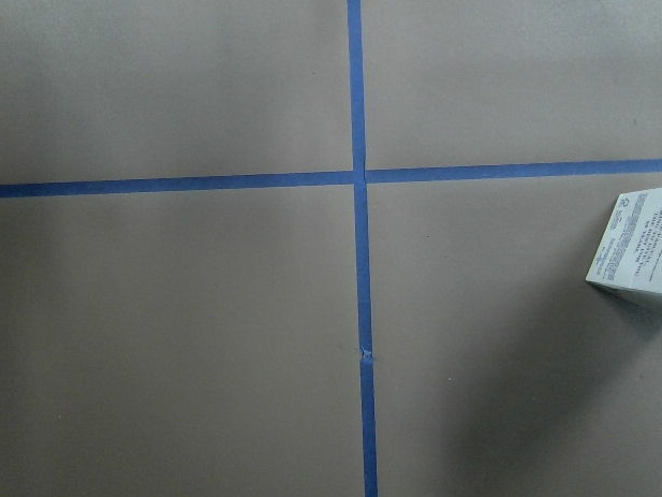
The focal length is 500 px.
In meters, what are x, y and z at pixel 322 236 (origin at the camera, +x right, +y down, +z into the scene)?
(-0.006, -0.009, 0.376)

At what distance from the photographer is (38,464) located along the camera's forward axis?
383 mm

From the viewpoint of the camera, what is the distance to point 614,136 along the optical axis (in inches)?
14.59

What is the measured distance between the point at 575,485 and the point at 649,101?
29.4 cm

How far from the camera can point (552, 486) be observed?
379 mm

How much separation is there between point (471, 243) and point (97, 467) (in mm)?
335

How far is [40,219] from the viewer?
1.240 ft

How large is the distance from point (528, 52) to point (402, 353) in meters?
0.242

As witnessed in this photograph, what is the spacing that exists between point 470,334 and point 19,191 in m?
0.358

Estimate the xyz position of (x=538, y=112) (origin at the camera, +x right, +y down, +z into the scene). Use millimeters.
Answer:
(153, -101, 371)

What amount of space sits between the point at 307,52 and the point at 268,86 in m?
0.038

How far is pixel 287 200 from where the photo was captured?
37.5 cm

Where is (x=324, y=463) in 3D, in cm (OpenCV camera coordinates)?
(-0.5, 16.4, 38.0)

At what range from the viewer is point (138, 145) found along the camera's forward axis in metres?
0.376

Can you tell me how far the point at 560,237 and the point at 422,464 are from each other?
0.657ft

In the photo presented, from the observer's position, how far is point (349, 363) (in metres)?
0.378

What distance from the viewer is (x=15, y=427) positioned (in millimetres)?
383

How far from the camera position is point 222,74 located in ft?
1.224
